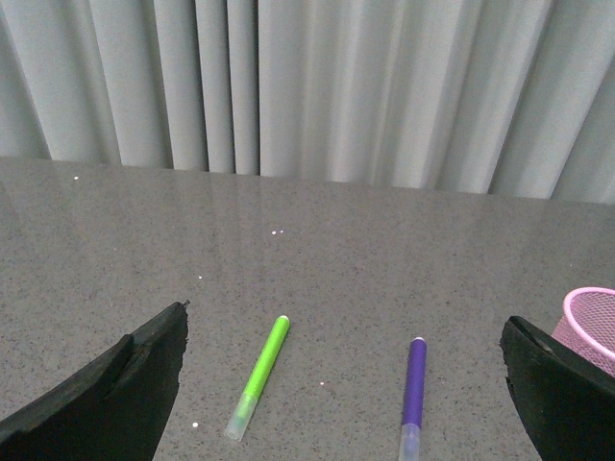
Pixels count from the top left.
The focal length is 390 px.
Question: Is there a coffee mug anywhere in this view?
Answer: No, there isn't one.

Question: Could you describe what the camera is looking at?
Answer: Two slim sticks, one bright green and one purple, lie on a speckled grey-brown surface, and part of a pink mesh object shows at the right edge. A pale pleated curtain or panel stands behind the surface, and dark gripper fingers reach in from both sides.

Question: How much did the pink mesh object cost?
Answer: The photo can't tell us that.

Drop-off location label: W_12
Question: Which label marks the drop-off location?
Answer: The drop-off location is labelled W_12.

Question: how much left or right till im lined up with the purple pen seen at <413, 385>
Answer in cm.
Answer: It comes to 8.7 cm to the right.

